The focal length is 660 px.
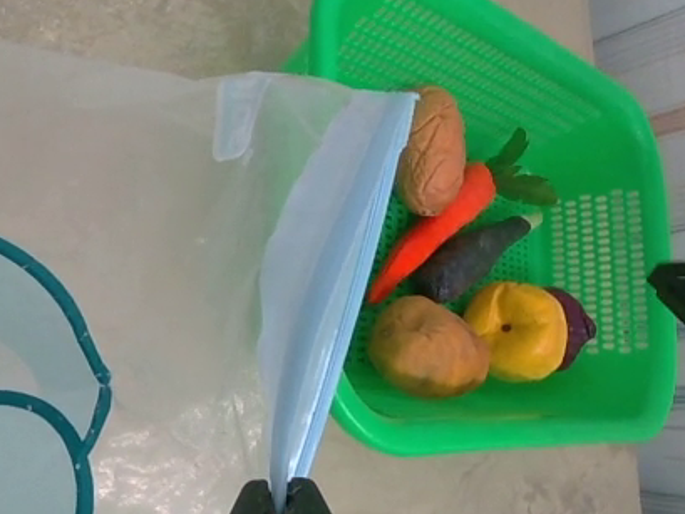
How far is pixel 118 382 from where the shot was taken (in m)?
0.308

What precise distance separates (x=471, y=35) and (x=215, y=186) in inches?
7.48

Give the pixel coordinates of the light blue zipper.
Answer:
(325, 265)

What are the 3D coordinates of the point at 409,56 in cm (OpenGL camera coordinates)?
(4.2, 12.8, -42.9)

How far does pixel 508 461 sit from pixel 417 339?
0.208 m

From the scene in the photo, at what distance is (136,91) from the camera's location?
34.2 cm

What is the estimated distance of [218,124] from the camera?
36.6cm

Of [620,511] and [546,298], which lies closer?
[546,298]

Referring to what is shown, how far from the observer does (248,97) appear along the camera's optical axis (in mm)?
372

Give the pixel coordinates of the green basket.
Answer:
(501, 412)

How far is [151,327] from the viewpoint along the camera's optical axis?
0.324 m

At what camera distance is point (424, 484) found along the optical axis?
46.0 centimetres

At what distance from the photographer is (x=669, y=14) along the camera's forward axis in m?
0.761

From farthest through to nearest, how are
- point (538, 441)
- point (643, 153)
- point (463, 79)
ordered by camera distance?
point (643, 153) → point (463, 79) → point (538, 441)

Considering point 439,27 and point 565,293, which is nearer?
point 439,27

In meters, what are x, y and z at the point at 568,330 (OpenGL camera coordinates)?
(0.170, -0.056, -0.515)

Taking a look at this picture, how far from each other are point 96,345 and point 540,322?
0.297 m

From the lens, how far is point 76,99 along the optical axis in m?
0.318

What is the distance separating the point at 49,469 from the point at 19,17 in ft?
0.709
